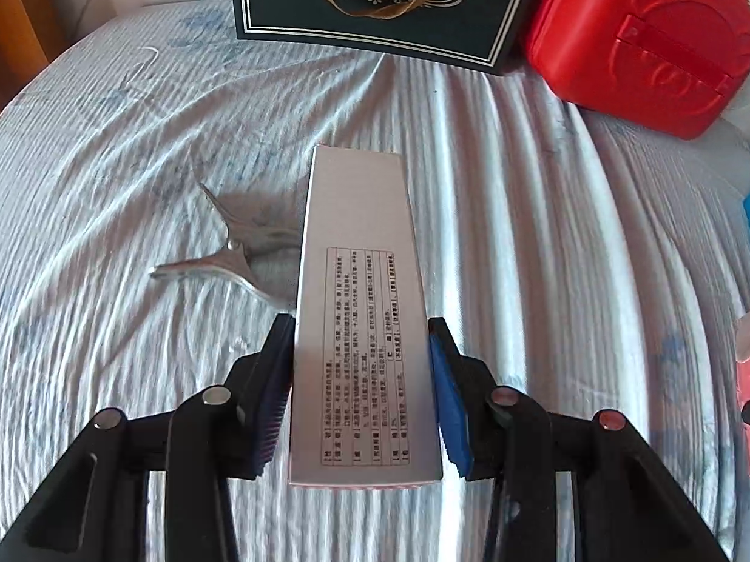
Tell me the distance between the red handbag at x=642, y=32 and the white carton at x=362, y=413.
14.4 inches
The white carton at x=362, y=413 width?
1.4 inches
